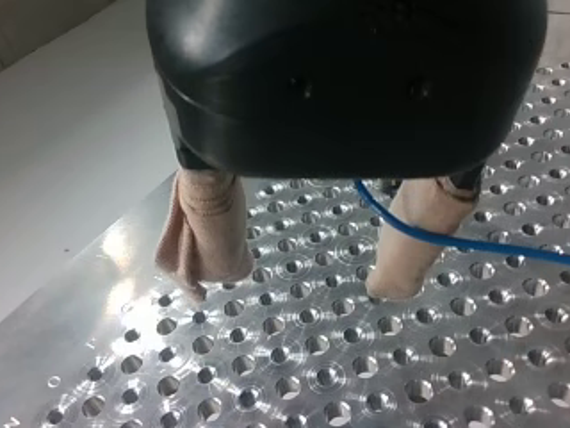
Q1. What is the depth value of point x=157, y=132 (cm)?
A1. 167.5 cm

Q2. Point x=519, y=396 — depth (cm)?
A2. 17.3 cm

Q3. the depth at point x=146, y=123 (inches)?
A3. 68.2 in

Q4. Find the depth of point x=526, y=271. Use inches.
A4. 8.3 in

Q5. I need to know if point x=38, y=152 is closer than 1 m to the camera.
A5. no

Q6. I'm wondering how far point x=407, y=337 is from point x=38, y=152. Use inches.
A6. 68.6 in

